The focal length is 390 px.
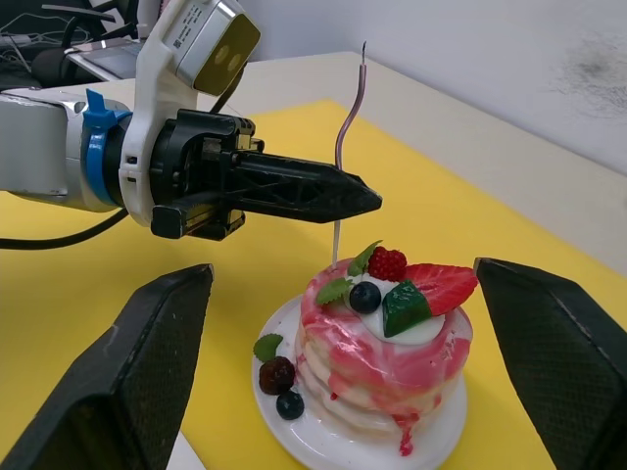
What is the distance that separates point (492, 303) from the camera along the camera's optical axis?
93 millimetres

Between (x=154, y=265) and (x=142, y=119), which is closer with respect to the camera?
(x=142, y=119)

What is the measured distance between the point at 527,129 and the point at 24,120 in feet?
2.17

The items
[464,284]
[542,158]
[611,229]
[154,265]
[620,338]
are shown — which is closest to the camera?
[620,338]

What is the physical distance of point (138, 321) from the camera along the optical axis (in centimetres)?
6.8

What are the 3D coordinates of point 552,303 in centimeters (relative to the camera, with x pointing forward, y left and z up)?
(7.2, -4.6, -1.3)

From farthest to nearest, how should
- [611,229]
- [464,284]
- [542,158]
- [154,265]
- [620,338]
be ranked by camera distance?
1. [542,158]
2. [611,229]
3. [154,265]
4. [464,284]
5. [620,338]

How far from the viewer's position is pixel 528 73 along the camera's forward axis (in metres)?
0.59

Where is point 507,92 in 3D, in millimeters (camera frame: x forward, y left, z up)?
(619, -322, 233)

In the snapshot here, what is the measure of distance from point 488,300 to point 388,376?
75 mm

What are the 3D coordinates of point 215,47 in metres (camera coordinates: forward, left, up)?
(0.172, 0.044, 0.085)

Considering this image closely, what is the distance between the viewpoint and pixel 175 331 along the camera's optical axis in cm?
7.6

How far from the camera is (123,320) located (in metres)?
0.07

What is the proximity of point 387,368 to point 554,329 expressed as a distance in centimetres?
9.6

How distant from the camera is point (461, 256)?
32.6cm

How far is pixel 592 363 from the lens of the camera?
0.06 metres

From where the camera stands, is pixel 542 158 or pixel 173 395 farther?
pixel 542 158

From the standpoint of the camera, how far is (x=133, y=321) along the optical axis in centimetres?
6.8

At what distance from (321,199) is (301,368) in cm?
8.5

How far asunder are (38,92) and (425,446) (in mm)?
269

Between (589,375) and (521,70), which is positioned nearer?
(589,375)

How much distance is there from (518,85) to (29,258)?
0.68 m

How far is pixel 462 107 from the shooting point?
2.157 feet
